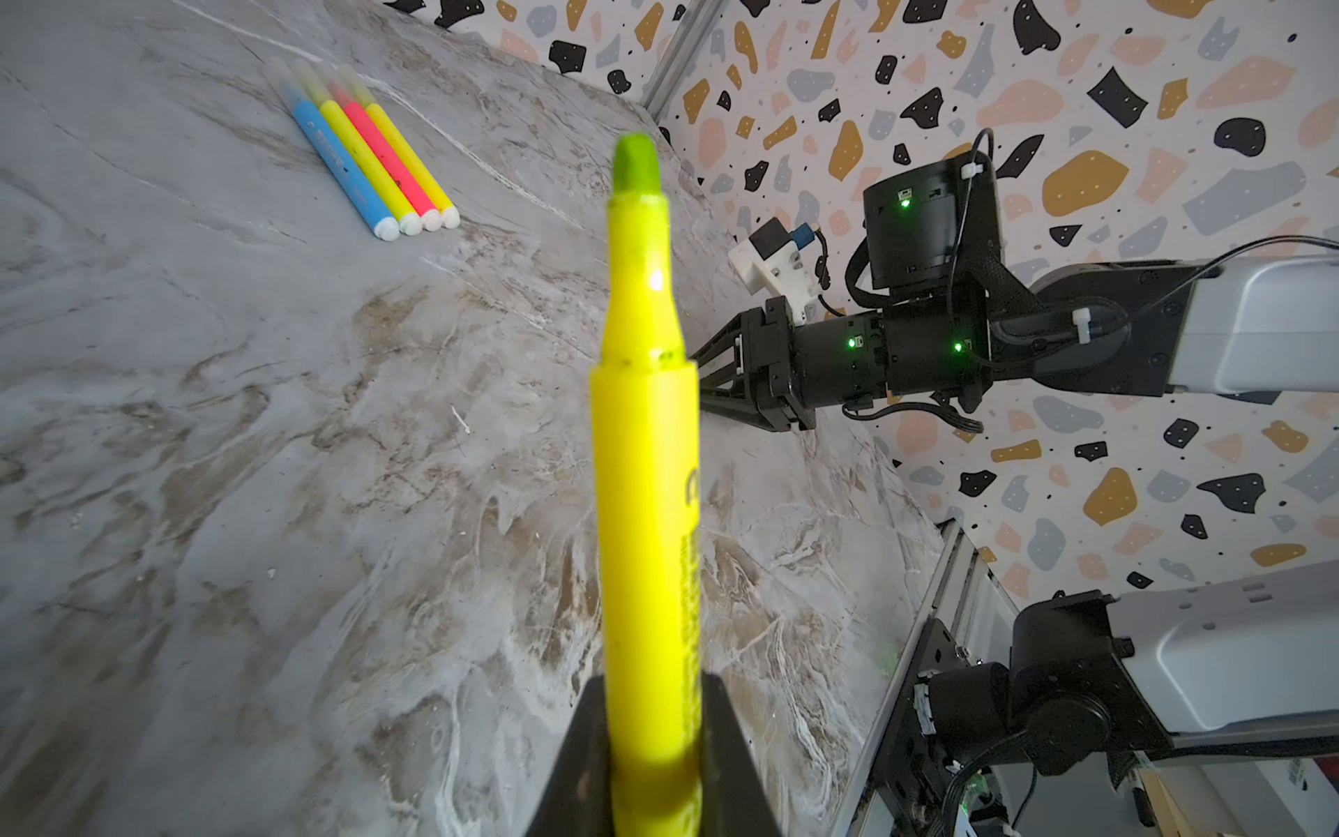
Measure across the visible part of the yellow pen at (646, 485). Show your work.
Physical size: about 1.4 cm
Edge pixels: (595, 485), (698, 485)
Size in the image = 698 - 595 = 103 px
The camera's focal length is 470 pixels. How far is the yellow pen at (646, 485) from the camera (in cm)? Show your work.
Distance from the camera = focal length * physical size / size in the image = 470 * 1.4 / 103 = 6.4 cm
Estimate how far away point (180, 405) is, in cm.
19.9
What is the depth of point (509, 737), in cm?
21.1
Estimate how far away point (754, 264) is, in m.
0.360
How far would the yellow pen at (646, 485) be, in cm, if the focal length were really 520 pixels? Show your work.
Distance from the camera = focal length * physical size / size in the image = 520 * 1.4 / 103 = 7.1 cm
